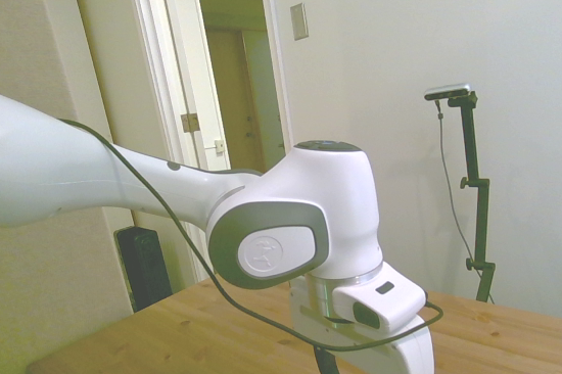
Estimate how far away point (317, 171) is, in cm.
36.7
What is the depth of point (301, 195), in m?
0.37
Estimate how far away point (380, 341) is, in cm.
40.9
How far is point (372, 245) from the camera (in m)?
0.41
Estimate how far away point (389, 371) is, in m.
0.41
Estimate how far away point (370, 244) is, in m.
0.40
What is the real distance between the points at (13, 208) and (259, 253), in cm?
19.1
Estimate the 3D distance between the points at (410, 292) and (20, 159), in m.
0.35
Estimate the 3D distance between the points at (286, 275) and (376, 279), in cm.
10.1
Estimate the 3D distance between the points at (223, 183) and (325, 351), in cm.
24.3
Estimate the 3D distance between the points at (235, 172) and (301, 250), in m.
0.16
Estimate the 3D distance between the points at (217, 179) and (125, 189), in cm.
9.5
